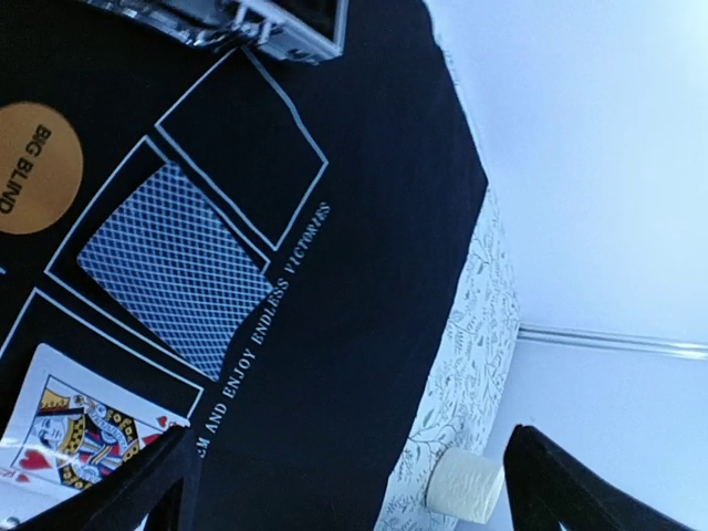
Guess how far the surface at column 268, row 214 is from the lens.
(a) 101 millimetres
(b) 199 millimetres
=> (b)
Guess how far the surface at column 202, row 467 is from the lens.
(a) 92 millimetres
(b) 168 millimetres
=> (b)
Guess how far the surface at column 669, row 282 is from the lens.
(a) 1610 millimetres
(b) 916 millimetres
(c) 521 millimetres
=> (c)
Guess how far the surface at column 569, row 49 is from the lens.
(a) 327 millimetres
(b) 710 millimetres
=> (a)
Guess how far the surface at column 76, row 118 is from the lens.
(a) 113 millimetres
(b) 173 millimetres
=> (a)
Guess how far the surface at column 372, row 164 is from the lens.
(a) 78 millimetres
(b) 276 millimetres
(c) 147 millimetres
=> (b)
